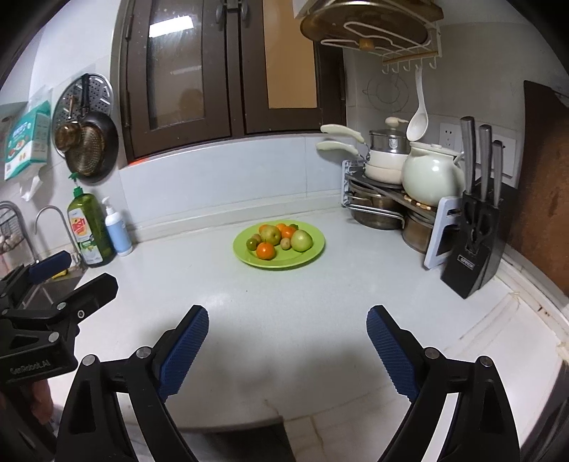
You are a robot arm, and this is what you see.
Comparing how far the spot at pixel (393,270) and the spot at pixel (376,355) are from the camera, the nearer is the spot at pixel (376,355).
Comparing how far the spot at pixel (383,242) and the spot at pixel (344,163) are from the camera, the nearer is the spot at pixel (383,242).
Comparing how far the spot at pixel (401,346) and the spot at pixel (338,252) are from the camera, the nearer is the spot at pixel (401,346).
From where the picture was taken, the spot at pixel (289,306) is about 37.1 centimeters away.
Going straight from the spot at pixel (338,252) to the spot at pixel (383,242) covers 13.7 centimeters.
